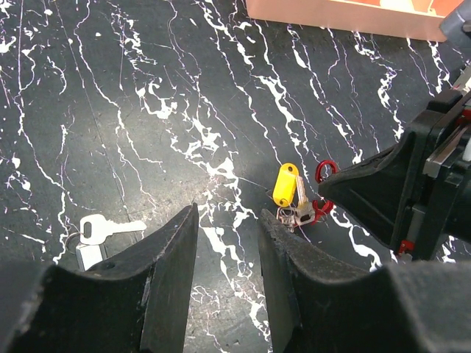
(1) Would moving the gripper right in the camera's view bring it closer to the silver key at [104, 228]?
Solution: no
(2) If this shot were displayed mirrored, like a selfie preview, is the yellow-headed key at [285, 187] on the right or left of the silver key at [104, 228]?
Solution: left
